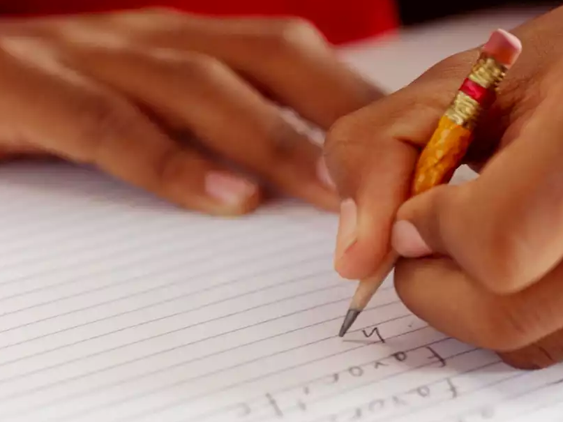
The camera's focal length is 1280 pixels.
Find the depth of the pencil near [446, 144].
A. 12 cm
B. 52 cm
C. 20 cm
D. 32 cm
D
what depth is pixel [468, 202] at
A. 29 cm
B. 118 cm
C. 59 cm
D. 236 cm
A
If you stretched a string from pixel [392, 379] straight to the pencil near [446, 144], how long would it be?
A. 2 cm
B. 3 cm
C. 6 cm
C
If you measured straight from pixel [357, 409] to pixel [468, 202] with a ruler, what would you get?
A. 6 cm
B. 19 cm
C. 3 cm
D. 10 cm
A
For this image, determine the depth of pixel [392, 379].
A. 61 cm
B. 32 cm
B
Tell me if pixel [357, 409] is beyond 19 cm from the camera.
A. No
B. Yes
B
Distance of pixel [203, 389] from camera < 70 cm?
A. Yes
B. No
A
